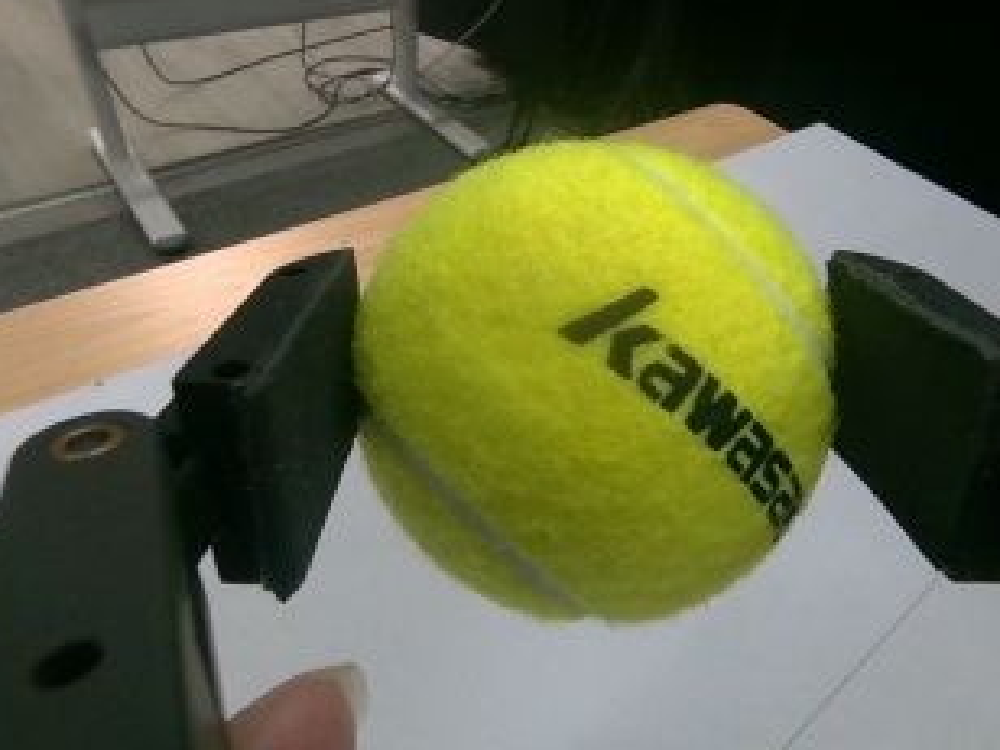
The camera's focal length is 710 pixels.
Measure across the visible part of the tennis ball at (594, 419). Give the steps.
Physical span: about 5.3 cm
Edge pixels: (594, 144), (594, 615)
Apparent span = 615 - 144 = 471 px
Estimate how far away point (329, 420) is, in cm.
8.7
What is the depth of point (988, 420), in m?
0.073
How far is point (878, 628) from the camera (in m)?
0.285
